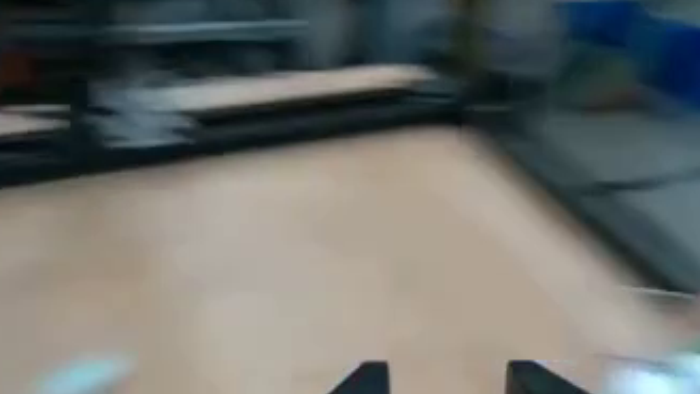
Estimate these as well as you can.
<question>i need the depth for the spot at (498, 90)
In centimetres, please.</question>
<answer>73.2</answer>
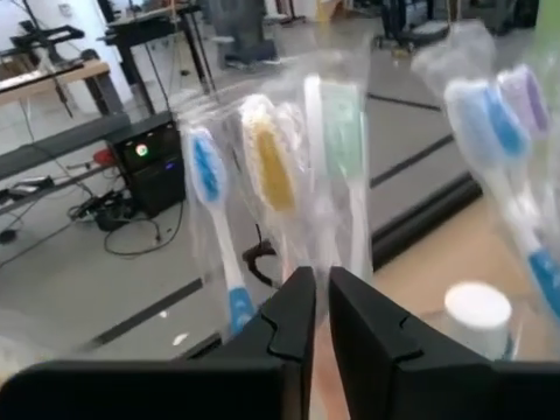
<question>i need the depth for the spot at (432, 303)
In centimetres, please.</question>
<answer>25.6</answer>
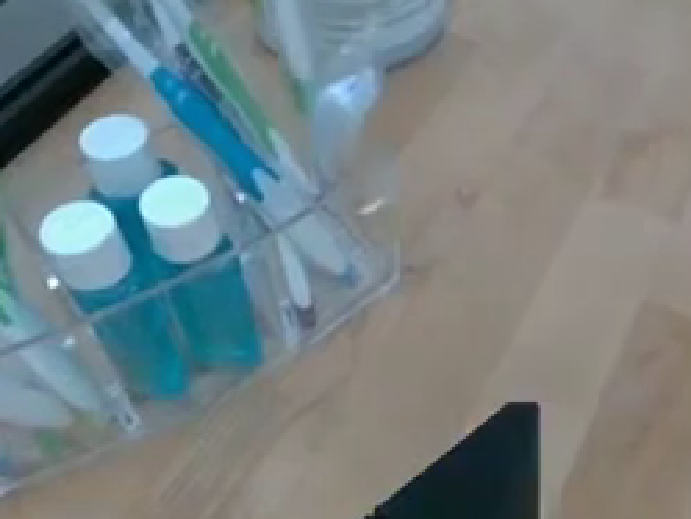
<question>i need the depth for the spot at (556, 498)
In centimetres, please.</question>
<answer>33.5</answer>
